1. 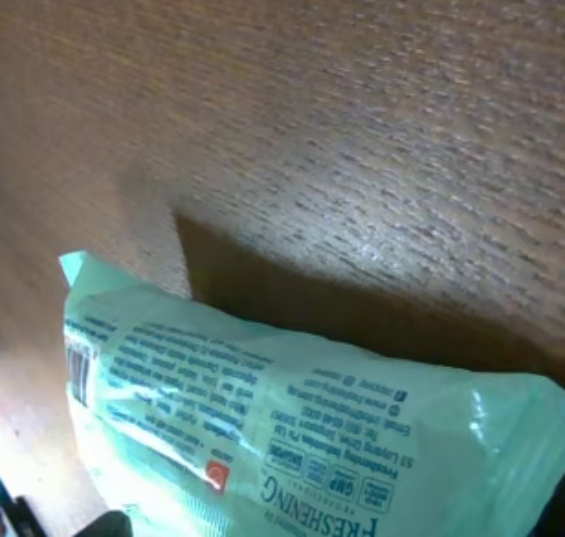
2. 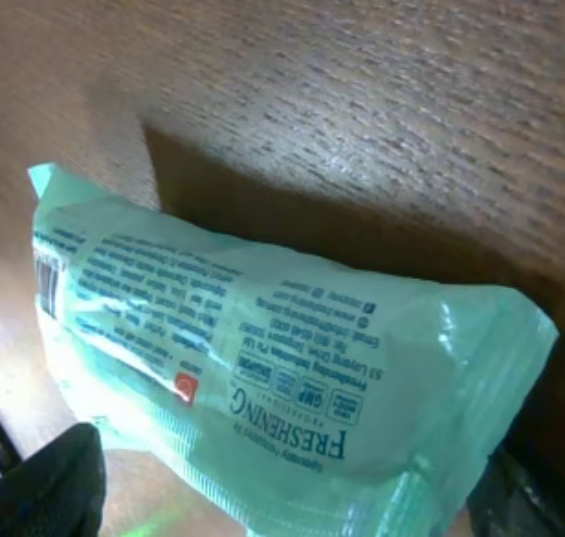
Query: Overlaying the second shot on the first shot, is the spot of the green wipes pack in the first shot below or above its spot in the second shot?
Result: below
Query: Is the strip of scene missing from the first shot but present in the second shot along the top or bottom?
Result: bottom
